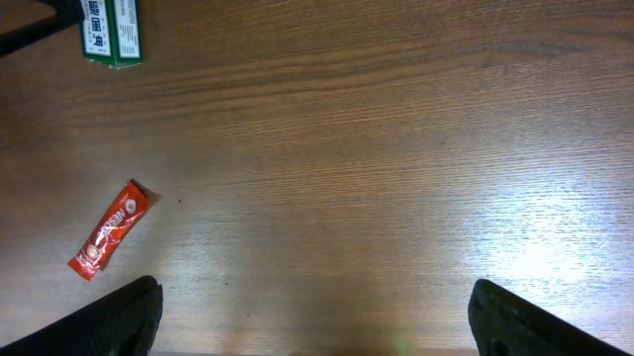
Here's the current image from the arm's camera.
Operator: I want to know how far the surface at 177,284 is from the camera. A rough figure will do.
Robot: roughly 37 centimeters
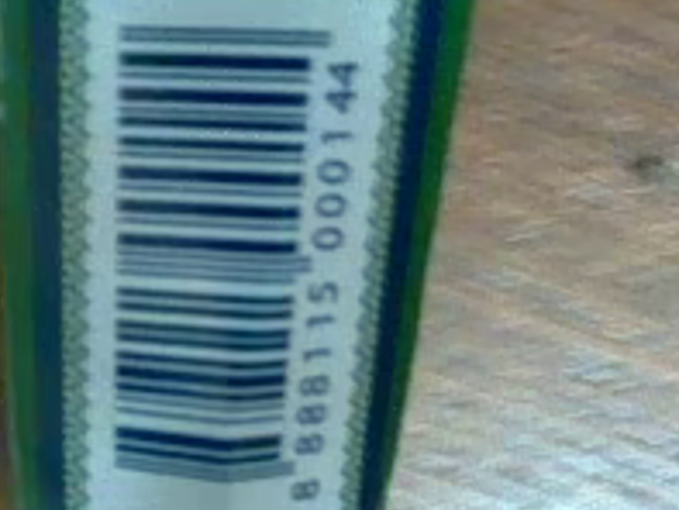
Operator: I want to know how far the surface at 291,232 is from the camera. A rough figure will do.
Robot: roughly 6 centimeters
